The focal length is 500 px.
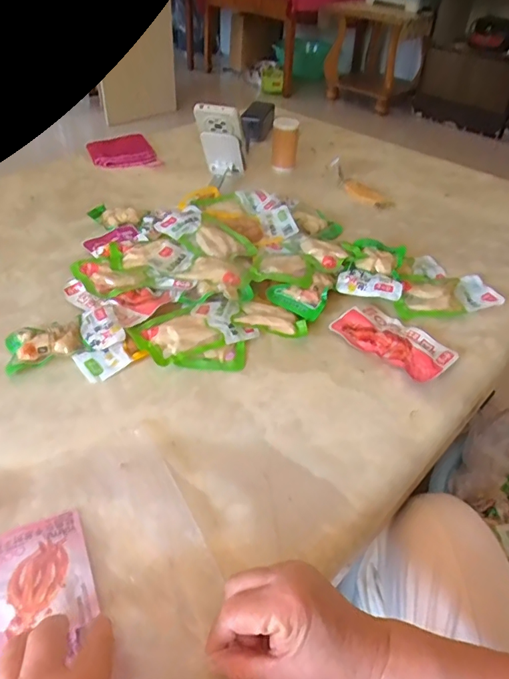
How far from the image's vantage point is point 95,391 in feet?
1.691

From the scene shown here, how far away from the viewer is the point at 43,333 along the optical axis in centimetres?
54.6

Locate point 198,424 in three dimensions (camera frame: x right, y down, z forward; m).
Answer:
(-0.056, 0.084, 0.493)

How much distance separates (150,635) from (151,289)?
0.406m

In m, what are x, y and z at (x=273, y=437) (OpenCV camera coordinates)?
(0.019, 0.095, 0.482)

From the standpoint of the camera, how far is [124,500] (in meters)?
0.424

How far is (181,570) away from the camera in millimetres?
381

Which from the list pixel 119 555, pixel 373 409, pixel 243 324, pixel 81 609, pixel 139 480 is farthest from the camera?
pixel 243 324

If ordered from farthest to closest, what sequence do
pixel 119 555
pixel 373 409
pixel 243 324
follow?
pixel 243 324 > pixel 373 409 > pixel 119 555

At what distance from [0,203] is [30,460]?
0.538 m

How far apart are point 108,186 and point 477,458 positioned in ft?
2.586

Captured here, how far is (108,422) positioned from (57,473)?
6.7 cm

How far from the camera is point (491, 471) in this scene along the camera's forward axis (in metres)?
0.816

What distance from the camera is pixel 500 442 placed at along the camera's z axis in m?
0.901

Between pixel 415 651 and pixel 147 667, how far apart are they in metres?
0.175

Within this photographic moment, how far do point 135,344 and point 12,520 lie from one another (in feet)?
0.707

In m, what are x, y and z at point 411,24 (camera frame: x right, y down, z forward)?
(0.755, -1.519, 2.388)

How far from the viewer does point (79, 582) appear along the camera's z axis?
1.199 ft

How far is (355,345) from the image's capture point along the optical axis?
1.921 ft

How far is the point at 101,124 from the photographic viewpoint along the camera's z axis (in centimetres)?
235.5

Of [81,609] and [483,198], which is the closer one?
[81,609]

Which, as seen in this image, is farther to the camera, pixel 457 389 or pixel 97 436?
pixel 457 389

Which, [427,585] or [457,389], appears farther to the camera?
[457,389]
